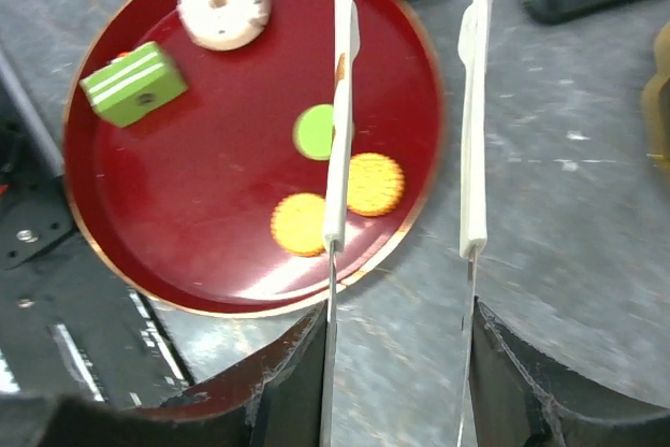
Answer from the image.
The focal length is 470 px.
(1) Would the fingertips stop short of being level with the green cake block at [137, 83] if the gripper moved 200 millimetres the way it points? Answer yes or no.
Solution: yes
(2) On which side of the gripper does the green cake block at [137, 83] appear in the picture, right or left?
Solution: left
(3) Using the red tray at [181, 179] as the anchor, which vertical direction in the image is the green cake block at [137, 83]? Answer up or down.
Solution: up
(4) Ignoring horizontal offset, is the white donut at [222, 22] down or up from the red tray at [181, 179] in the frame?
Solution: up
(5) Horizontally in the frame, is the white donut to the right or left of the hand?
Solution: left
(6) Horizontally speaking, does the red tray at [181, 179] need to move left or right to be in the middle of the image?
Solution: right
